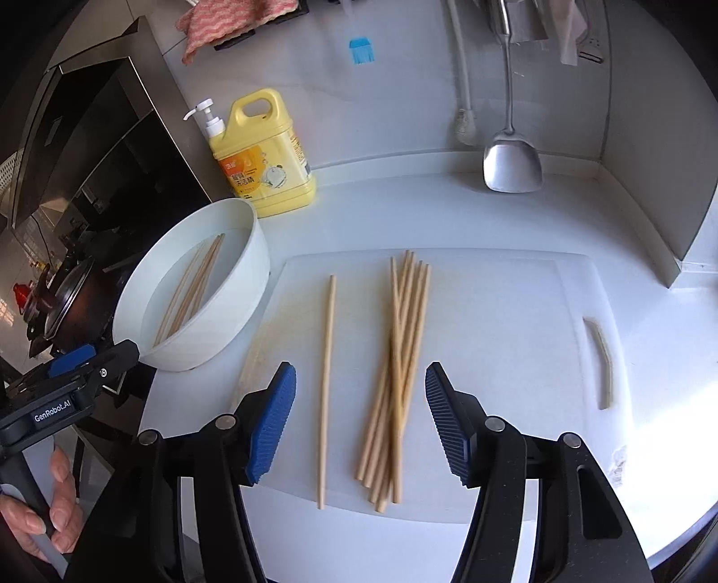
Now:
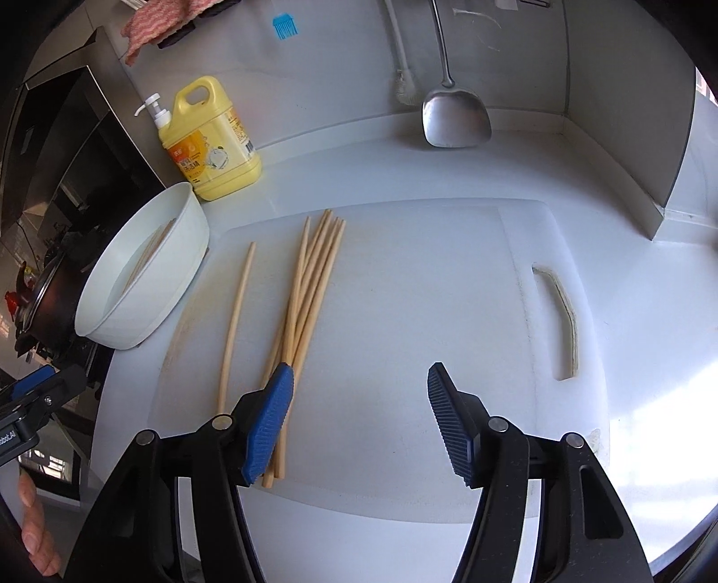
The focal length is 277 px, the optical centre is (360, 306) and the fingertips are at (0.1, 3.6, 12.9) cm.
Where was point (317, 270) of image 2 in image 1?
[412, 313]
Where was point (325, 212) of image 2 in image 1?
[407, 254]
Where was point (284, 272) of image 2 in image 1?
[371, 310]
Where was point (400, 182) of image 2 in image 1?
[466, 226]
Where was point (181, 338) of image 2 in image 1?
[257, 369]
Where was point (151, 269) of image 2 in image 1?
[224, 295]
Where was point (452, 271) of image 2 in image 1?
[525, 320]
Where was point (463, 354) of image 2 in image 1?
[533, 389]
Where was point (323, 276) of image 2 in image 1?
[419, 320]
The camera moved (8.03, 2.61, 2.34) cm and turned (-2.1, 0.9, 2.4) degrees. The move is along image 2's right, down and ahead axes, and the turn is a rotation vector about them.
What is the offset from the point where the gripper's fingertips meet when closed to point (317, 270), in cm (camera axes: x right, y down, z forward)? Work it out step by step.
Match in image 1: (412, 313)
Lens distortion: small
Without the rotation = (412, 313) rotated by (2.1, -0.9, -2.4) degrees = (408, 301)
Disparity in x = 408 - 317 = 91 px
Pixels from centre = 408 - 360 = 48 px
Depth = (focal length · move right - pixels from centre · move ahead) / disparity = (277 · 8.03 - 48 · 2.34) / 91 = (2224.31 - 112.32) / 91 = 2111.99 / 91 = 23.2 cm
Right of the camera = (x - centre x) · depth / focal length = (317 - 360) · 23.2 / 277 = -3.6 cm
Down from the camera = (y - centre y) · depth / focal length = (270 - 306) · 23.2 / 277 = -3.0 cm
Offset = (right, down, depth) - fingertips = (-3.6, -3.0, 23.2) - (0.1, 3.6, 12.9) = (-3.7, -6.6, 10.3) cm
Between the fingers? no
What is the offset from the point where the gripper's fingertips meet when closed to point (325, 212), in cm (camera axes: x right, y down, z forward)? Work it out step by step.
Match in image 1: (407, 254)
Lens distortion: small
Without the rotation = (407, 254) rotated by (2.1, -0.9, -2.4) degrees = (400, 242)
Disparity in x = 400 - 325 = 75 px
Pixels from centre = 400 - 360 = 40 px
Depth = (focal length · move right - pixels from centre · move ahead) / disparity = (277 · 8.03 - 40 · 2.34) / 75 = (2224.31 - 93.6) / 75 = 2130.71 / 75 = 28.4 cm
Right of the camera ≈ -3.8 cm
Down from the camera ≈ -10.0 cm
Offset = (right, down, depth) - fingertips = (-3.8, -10.0, 28.4) - (0.1, 3.6, 12.9) = (-3.9, -13.6, 15.5) cm
Between the fingers? no
